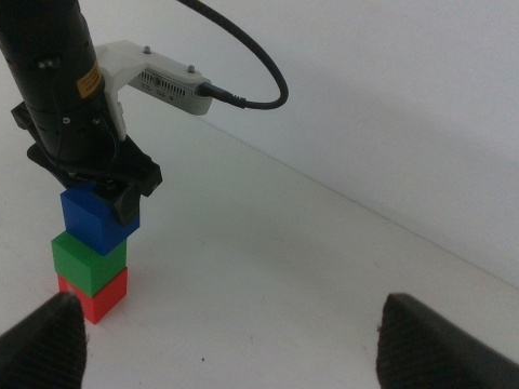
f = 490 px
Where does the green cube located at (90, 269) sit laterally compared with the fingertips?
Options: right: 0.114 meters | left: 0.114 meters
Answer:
left: 0.114 meters
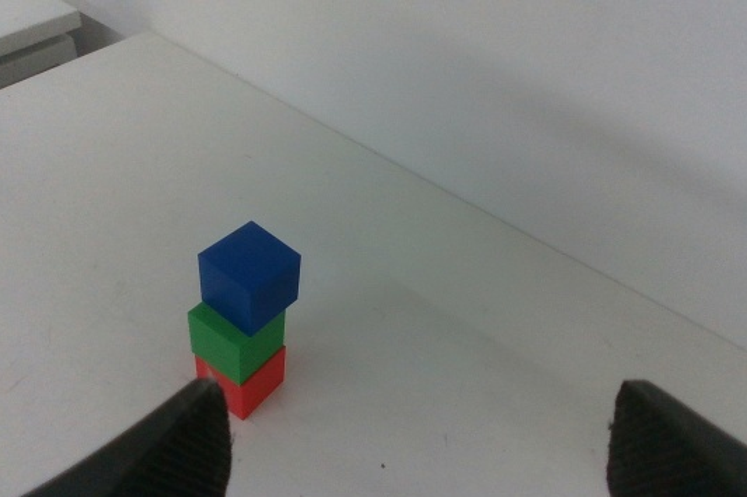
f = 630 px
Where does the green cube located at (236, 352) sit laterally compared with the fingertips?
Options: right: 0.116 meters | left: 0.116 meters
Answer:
left: 0.116 meters
